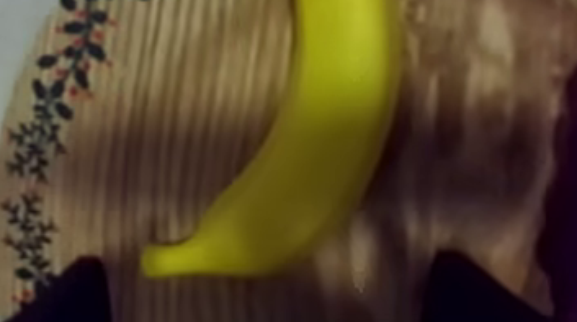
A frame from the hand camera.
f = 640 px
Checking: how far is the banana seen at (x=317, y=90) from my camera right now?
19.5 cm.

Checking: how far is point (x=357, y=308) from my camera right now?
22.5 cm.

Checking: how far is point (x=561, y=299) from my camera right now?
20.5 cm.

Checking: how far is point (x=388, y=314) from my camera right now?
22.4 cm.

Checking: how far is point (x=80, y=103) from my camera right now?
22.6 cm.

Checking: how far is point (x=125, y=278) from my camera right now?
23.1 cm.

